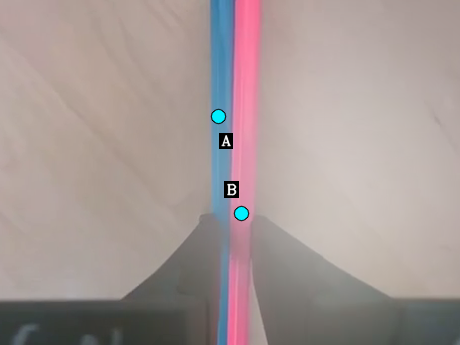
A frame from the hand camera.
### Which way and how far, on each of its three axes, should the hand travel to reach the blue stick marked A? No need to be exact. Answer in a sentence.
The displacement from the fingertips to the blue stick marked A in the end-effector frame is 1 cm left, 4 cm up and 1 cm back.

